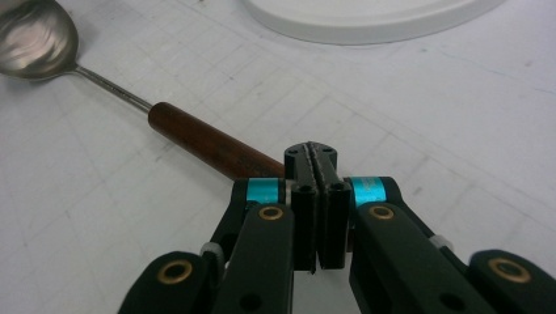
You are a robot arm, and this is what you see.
Input: State how much farther from the camera the surface at 47,151 is than the surface at 460,207. (in centimeters)
Output: Close to 7.3 centimetres.
Input: which of the wooden handle at 202,140 and the surface at 377,219 does the camera see from farther away
Output: The wooden handle at 202,140 is farther.
Input: Is the surface at 214,175 nearer the camera than the surface at 234,20 is? Reply YES or NO.
Output: YES
Input: Determine the distance from the wooden handle at 202,140 to the surface at 460,207. (in centimeters)
Output: Best guess: 11.6 centimetres.
Input: How far into the scene is the surface at 66,148, counting from the camera, in centimeters?
Output: Somewhere near 18.0 centimetres.
